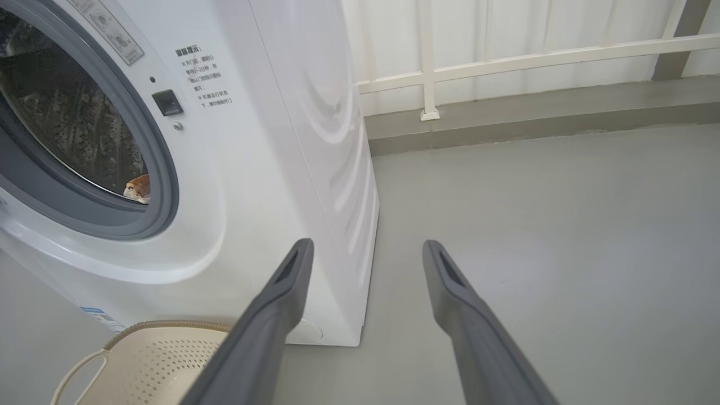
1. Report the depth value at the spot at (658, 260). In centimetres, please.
approximately 41.5 centimetres
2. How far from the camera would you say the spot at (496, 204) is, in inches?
approximately 22.8 inches
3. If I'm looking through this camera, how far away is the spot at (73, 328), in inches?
approximately 22.2 inches
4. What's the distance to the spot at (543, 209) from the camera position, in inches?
approximately 21.3 inches
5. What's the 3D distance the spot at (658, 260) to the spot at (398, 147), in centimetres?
approximately 57.3 centimetres
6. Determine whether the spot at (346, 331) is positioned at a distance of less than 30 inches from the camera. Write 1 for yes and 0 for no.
1
